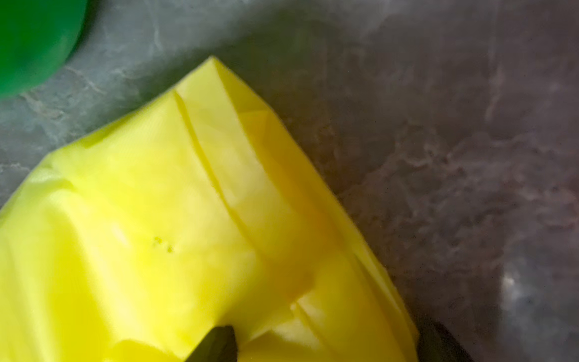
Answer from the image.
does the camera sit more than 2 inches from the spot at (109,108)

yes

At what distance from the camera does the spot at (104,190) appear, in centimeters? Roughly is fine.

10 centimeters

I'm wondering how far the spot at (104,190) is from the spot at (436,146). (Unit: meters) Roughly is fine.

0.09 meters

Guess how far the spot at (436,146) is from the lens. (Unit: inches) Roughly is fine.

3 inches

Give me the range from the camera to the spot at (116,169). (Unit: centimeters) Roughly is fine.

10 centimeters

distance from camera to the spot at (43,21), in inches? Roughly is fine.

4 inches

